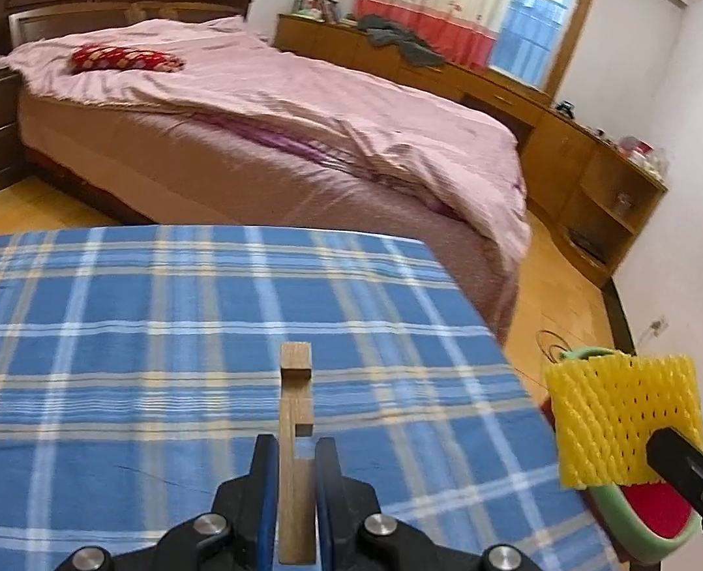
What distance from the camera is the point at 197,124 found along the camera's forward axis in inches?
37.05

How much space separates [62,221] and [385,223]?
1.122m

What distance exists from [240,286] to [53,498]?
214 millimetres

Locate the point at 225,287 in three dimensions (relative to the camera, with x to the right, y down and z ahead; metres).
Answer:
(-0.100, 0.001, 0.311)

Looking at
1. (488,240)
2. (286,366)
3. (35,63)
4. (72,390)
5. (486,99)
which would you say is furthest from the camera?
(486,99)

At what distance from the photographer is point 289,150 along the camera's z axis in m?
0.900

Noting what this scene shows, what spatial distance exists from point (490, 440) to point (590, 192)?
264.1 centimetres

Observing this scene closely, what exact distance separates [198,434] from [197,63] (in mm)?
1711

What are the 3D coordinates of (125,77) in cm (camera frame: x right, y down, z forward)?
(-70.8, -72.7, 105.1)

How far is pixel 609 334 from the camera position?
1.808 m

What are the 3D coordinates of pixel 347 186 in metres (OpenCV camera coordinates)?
(-0.005, -0.217, 0.865)

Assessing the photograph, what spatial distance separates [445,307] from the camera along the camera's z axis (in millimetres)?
383

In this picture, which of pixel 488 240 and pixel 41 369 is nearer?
pixel 41 369

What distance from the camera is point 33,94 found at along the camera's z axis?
1030 millimetres

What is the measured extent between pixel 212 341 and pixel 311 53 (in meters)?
3.439

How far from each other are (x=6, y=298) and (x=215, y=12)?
2.782 metres

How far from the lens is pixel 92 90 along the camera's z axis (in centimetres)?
102.4

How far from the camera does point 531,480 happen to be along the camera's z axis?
0.815 feet

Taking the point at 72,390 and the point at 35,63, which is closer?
the point at 72,390

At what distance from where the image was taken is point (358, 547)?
0.228 feet

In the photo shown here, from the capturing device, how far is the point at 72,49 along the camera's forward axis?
1161 mm

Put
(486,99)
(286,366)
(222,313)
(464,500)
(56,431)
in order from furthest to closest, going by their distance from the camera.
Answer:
(486,99)
(222,313)
(464,500)
(56,431)
(286,366)

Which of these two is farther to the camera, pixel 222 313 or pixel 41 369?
pixel 222 313
